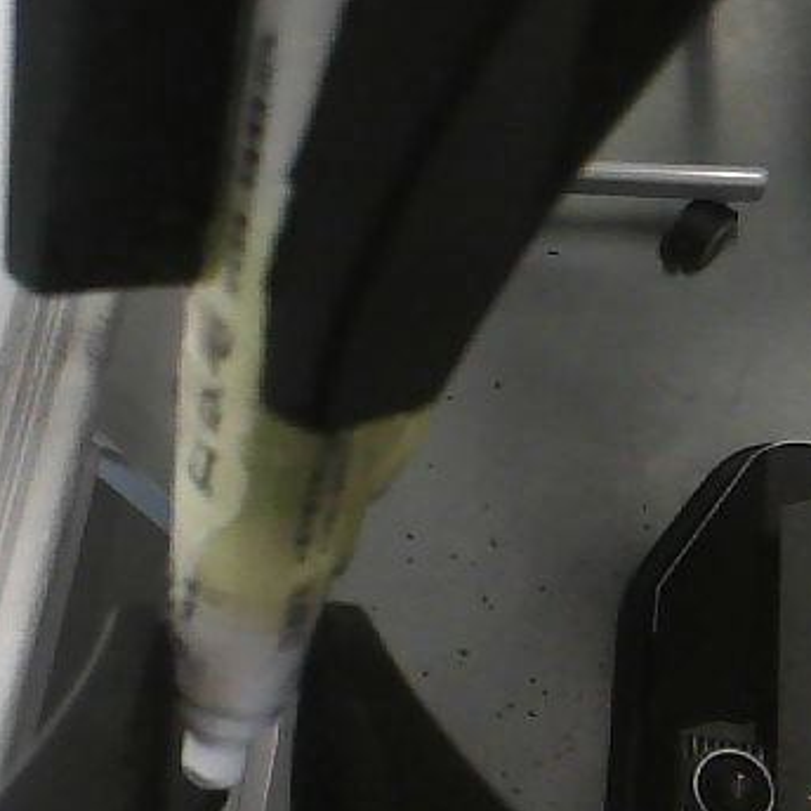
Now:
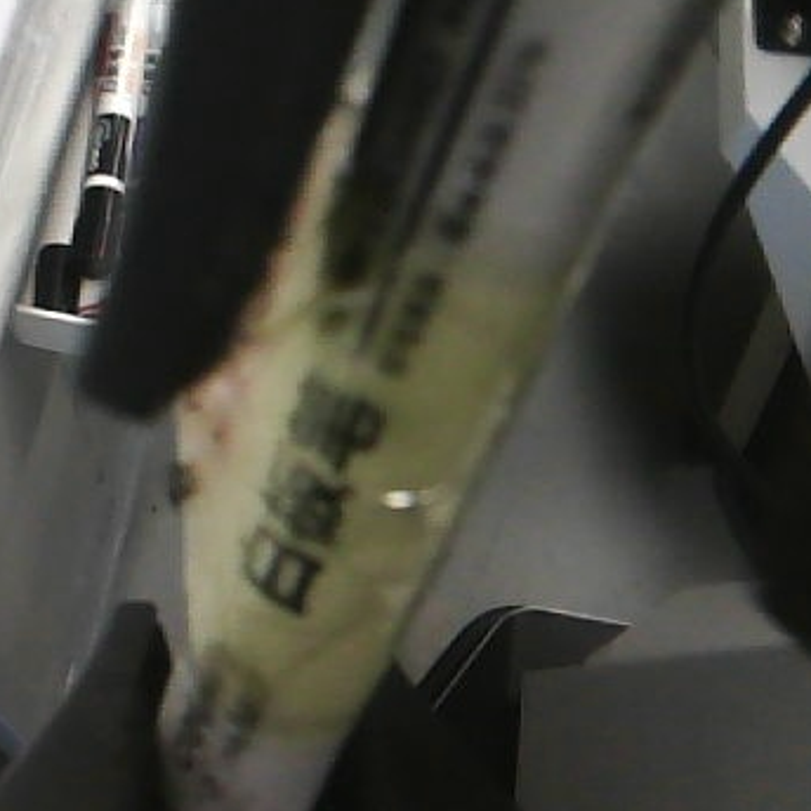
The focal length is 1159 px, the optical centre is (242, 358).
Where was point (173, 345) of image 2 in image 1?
moved
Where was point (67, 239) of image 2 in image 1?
hidden
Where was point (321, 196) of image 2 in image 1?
moved
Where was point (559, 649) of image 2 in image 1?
out of view
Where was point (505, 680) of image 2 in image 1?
[762, 517]
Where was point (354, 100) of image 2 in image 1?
moved
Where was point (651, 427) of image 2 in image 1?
out of view
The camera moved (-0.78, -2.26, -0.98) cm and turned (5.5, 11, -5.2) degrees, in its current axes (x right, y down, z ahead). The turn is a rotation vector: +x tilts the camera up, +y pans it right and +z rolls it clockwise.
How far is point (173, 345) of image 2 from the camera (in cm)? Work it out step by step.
Match in image 1: it moved, so can't triangulate
Depth by eye ≈ 6.8 cm
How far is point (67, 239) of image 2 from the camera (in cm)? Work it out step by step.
Match in image 1: hidden, so can't triangulate
Depth by eye ≈ 43.3 cm
